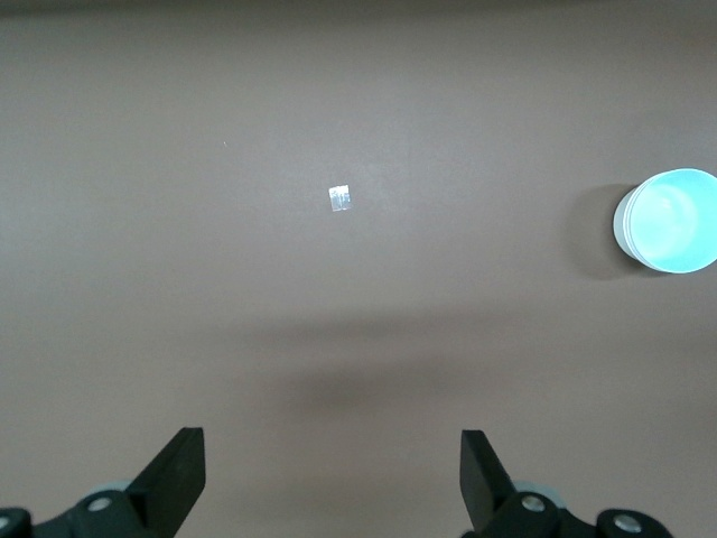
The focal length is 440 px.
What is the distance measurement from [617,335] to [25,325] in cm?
78.3

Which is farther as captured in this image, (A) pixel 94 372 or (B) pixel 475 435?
(A) pixel 94 372

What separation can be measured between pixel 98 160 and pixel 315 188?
0.931 feet

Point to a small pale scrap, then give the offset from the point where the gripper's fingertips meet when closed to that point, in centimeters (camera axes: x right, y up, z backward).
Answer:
(342, 198), offset (-1.5, 15.7, -38.9)

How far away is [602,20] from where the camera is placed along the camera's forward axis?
528mm

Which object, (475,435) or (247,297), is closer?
(475,435)

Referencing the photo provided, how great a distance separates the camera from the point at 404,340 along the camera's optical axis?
566 mm

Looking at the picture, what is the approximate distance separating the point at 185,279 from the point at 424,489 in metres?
0.422

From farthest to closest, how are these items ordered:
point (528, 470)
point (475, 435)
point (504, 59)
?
1. point (528, 470)
2. point (504, 59)
3. point (475, 435)

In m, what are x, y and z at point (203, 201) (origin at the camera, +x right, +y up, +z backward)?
(-0.204, 0.093, -0.557)

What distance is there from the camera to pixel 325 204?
0.554 m

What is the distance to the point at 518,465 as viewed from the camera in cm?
57.5

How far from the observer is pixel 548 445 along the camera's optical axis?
1.879ft

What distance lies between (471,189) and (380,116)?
14.8 centimetres

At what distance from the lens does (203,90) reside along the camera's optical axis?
0.546 m

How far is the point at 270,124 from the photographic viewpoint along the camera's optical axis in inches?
21.57

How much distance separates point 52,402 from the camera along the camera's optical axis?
1.913 feet

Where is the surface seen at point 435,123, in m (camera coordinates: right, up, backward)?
(0.092, 0.188, -0.544)
